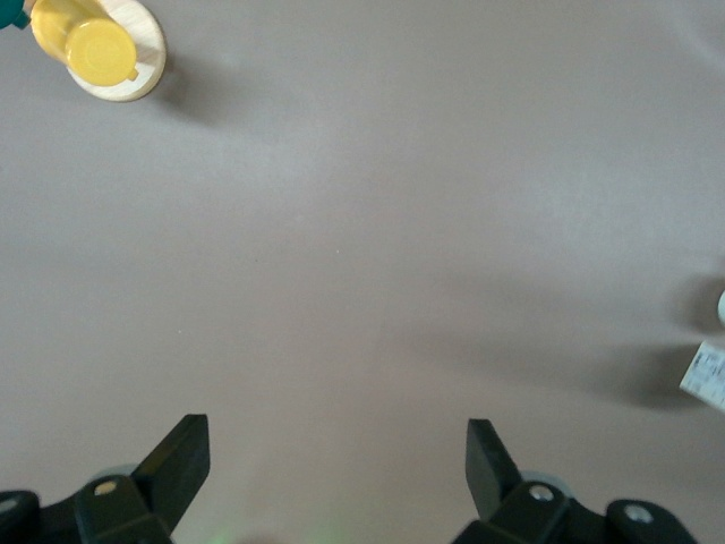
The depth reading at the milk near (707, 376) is 23.7 inches.
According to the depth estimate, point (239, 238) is 24.1 inches from the camera.
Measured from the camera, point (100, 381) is 25.7 inches away.
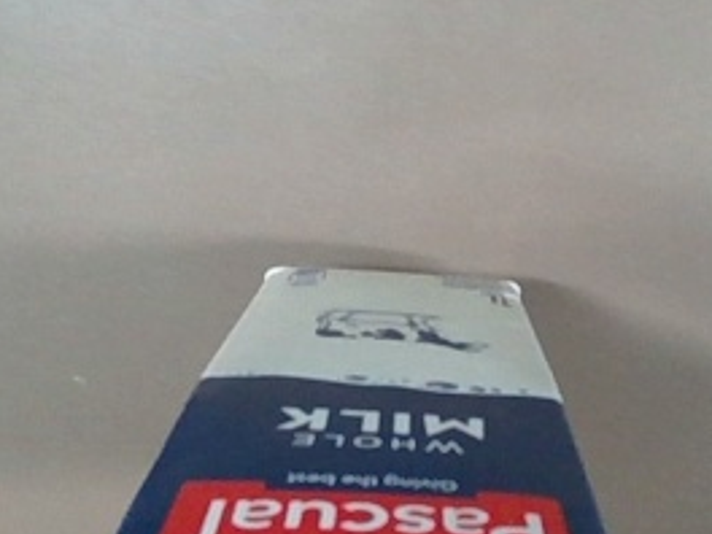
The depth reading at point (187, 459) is 6.2 inches.
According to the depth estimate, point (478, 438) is 6.6 inches from the camera.
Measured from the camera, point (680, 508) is 14.1 inches away.
